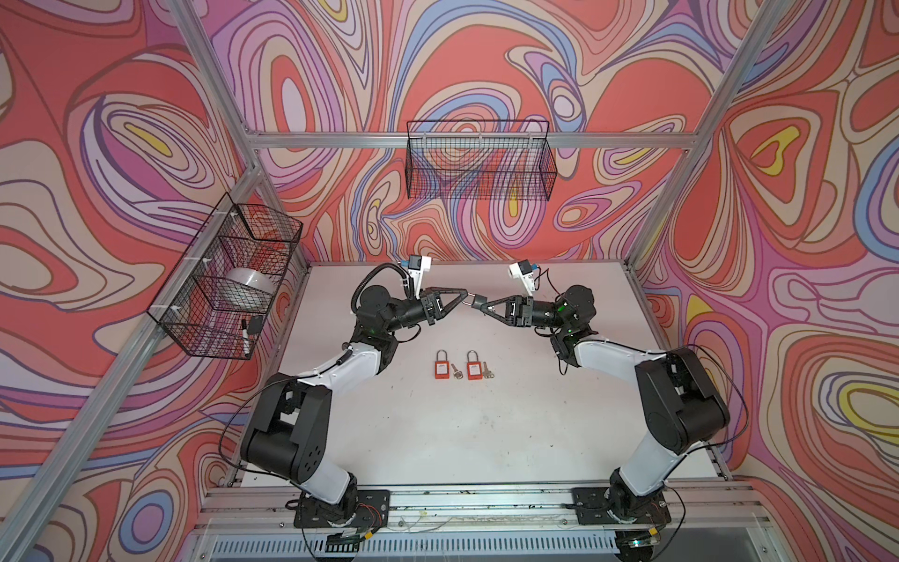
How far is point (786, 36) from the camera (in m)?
0.72
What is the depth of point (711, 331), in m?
0.89
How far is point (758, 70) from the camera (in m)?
0.78
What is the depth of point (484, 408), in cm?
90.2
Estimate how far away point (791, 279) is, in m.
0.68
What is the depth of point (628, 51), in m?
0.81
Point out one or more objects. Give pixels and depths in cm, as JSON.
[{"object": "white tape roll", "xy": [245, 278], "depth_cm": 75.3}]
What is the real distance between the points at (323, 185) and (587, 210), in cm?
84.7
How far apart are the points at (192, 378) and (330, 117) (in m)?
0.71
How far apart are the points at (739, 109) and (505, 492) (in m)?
1.06
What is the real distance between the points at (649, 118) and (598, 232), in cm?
38.2
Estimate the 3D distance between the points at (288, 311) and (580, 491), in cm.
99.5
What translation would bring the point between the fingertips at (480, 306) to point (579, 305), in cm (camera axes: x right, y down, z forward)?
18.7, -0.6, -8.3
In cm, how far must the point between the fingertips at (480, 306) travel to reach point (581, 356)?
22.9
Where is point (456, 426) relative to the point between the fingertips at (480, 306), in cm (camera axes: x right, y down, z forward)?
-5.2, 30.6, 11.2
